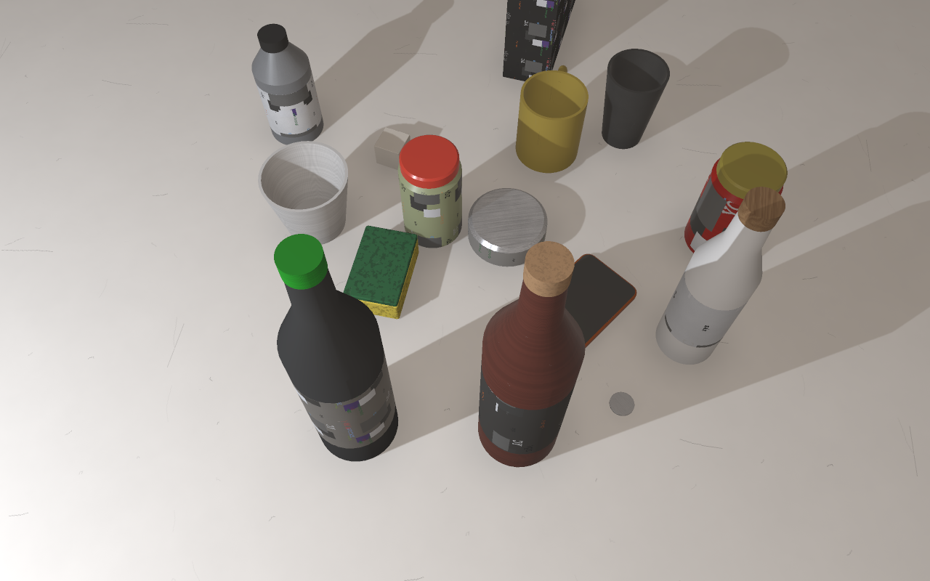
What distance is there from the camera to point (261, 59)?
0.792 meters

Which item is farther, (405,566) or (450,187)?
(450,187)

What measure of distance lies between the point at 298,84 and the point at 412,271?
241mm

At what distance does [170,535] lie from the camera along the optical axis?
0.660m

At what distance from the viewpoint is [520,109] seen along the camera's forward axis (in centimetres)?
81.5

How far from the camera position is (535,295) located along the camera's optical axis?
1.510 ft

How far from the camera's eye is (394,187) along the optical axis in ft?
2.799

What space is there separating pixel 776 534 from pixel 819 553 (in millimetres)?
38

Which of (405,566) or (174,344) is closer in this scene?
(405,566)

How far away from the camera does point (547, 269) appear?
0.446 metres

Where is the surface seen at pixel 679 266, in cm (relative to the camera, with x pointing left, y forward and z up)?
(-23.2, 80.1, 2.6)

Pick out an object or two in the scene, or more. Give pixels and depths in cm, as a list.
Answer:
- sponge (383, 270): 75.7 cm
- mug (546, 134): 80.8 cm

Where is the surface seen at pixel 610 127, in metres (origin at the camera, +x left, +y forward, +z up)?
(-0.169, 0.858, 0.189)

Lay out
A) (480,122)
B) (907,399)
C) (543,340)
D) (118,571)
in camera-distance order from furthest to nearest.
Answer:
1. (480,122)
2. (907,399)
3. (118,571)
4. (543,340)

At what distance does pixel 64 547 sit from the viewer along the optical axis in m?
0.655

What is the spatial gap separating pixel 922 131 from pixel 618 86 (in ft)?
1.323

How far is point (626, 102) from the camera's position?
31.78 inches

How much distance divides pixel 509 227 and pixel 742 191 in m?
0.232
